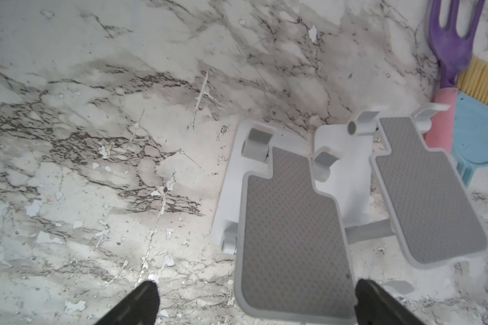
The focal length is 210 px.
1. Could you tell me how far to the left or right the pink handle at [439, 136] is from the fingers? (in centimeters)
That's 20cm right.
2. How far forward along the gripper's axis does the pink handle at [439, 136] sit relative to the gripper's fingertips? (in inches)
About 6in along the axis.
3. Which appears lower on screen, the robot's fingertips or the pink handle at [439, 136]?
The robot's fingertips are lower in the 2D image.
